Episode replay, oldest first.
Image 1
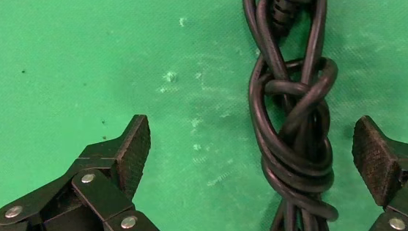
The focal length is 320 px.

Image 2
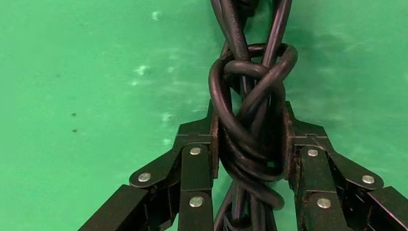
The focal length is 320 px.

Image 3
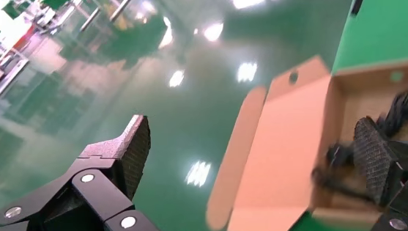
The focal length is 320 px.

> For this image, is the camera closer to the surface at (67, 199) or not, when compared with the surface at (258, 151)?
yes
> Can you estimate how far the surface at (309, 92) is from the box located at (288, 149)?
12.3 cm
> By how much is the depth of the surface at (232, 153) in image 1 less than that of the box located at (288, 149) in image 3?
37.1 cm
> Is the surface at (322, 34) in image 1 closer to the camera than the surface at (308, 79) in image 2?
yes
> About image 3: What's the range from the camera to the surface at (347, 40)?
60.4 cm
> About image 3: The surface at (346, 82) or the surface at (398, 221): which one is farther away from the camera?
the surface at (346, 82)
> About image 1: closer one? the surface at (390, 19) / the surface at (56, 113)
the surface at (390, 19)
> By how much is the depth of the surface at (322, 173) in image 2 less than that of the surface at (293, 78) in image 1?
4.8 cm
